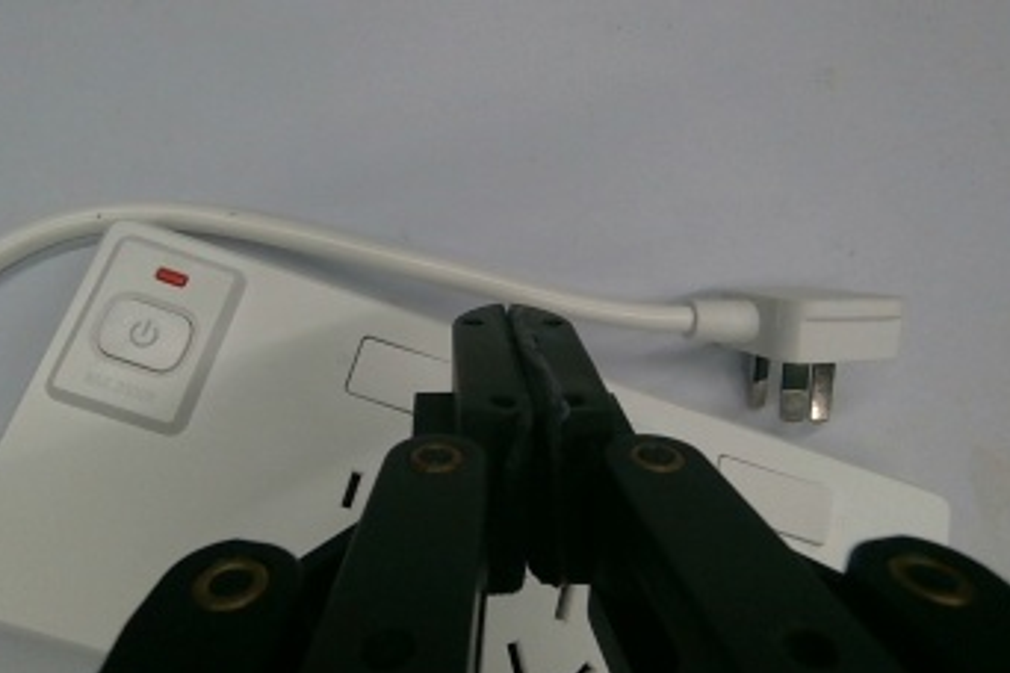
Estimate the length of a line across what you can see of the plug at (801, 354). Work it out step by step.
Actual size ≈ 3.5 cm
Opposite edges: (801, 290), (801, 420)
Apparent size = 420 - 290 = 130 px
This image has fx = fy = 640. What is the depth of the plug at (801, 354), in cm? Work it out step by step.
Depth = focal length × actual size / apparent size = 640 × 3.5 / 130 = 17.2 cm
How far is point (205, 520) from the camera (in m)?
0.131
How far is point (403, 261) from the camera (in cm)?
16.2
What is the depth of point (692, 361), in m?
0.186
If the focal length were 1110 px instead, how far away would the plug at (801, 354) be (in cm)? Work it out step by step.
Depth = focal length × actual size / apparent size = 1110 × 3.5 / 130 = 29.9 cm
